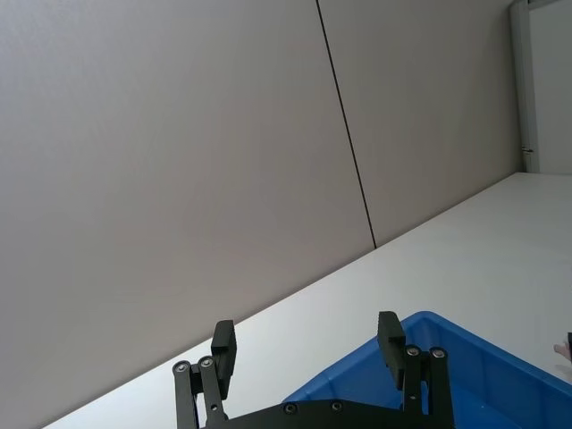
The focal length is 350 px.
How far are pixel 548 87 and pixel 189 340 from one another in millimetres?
780

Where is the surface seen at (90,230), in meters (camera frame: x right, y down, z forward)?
(-0.246, 0.026, 0.438)

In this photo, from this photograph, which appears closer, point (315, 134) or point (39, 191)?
point (39, 191)

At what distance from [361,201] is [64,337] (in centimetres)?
49.0

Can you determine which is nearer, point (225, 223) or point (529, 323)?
point (529, 323)

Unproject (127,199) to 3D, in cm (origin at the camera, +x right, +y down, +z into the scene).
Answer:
(-20.7, -1.2, 45.3)

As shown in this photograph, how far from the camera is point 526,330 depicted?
0.389 m

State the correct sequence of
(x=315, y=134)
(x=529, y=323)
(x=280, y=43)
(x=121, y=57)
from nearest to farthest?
(x=529, y=323)
(x=121, y=57)
(x=280, y=43)
(x=315, y=134)

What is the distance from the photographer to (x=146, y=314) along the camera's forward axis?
1.598 feet

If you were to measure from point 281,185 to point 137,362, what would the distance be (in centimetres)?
33.1

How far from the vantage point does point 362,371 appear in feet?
1.042

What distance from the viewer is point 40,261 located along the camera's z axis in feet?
1.369

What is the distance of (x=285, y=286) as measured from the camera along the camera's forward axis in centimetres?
58.9

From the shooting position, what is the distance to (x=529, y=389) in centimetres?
26.3

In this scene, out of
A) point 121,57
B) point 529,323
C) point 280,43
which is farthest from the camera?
point 280,43

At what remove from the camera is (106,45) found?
0.425 m

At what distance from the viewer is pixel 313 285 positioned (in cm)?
59.2

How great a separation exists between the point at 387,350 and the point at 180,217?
0.384 metres

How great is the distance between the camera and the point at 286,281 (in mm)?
588

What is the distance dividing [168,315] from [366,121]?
1.464ft

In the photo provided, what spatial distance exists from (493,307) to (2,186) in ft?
1.958

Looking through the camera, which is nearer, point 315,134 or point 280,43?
point 280,43

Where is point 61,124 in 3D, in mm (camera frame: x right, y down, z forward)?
(-267, -100, 411)
